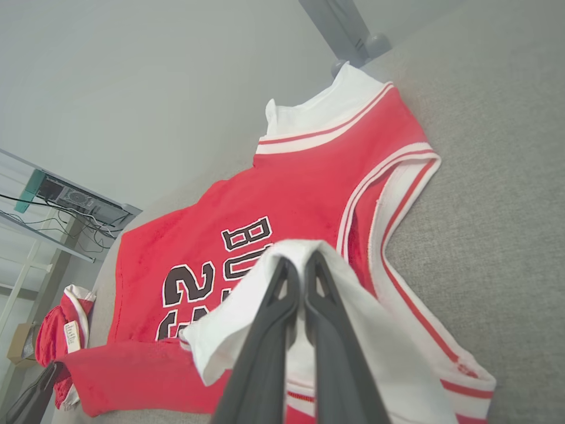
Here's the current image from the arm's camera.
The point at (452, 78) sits 21.3 cm from the camera.
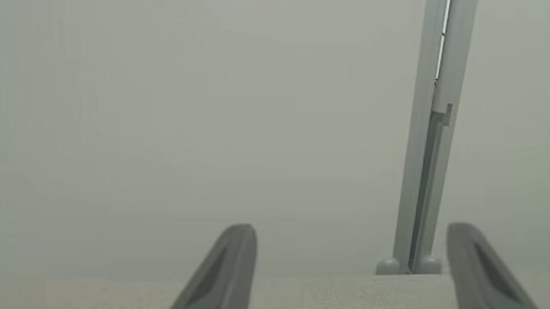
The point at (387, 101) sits 68.9 cm from the camera.
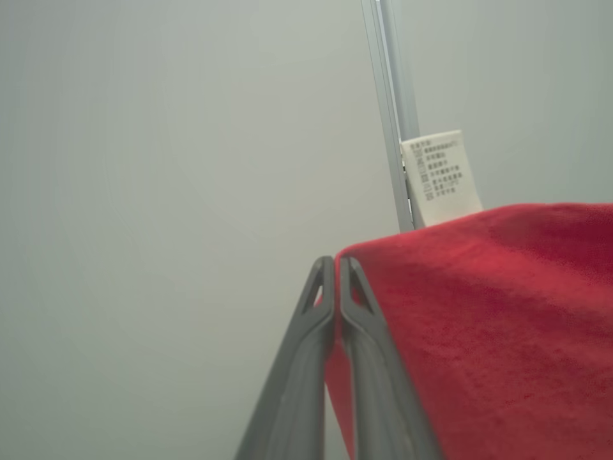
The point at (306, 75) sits 56.4 cm from the camera.
